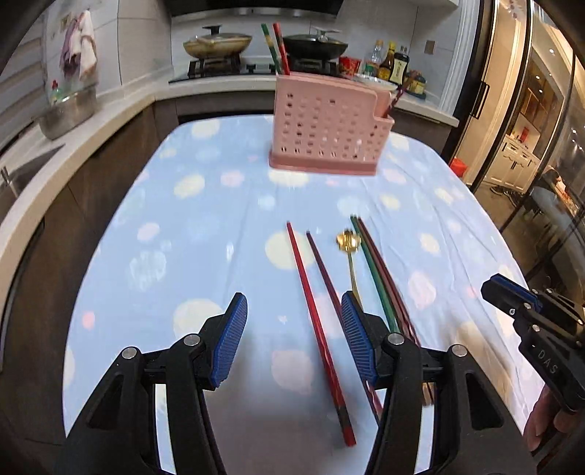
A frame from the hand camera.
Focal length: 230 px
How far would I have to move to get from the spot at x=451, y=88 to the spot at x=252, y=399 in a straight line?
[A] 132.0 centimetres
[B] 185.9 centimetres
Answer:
A
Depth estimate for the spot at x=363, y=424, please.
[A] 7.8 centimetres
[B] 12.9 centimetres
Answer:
B
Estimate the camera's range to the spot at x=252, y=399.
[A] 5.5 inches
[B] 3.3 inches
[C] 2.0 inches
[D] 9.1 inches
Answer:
A
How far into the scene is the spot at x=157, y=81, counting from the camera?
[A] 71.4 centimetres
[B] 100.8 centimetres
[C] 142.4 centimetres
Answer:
A
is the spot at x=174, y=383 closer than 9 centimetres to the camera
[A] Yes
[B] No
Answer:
A
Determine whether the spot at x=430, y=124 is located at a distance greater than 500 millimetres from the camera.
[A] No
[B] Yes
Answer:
B
